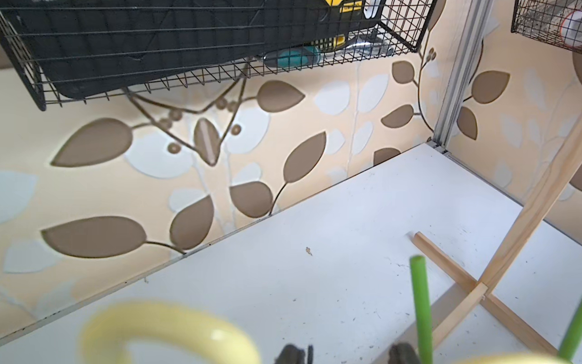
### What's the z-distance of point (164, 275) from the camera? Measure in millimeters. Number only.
521

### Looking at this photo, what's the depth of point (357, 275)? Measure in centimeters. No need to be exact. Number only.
49

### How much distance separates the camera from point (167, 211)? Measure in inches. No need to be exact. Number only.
20

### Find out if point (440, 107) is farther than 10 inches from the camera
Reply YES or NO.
YES

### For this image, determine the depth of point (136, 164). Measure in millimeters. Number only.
452

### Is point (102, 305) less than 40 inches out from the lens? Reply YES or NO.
YES

